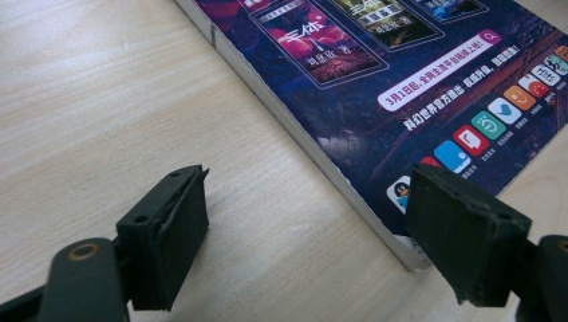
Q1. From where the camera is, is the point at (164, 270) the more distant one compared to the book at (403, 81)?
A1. no

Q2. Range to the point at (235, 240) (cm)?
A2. The point at (235, 240) appears at a camera distance of 10.4 centimetres.

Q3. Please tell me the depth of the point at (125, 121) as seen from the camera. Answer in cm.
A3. The point at (125, 121) appears at a camera distance of 12.1 centimetres.

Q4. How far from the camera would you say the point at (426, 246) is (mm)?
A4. The point at (426, 246) has a depth from the camera of 80 millimetres.

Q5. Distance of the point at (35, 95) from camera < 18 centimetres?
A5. yes

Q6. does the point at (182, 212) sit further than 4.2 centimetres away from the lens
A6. yes

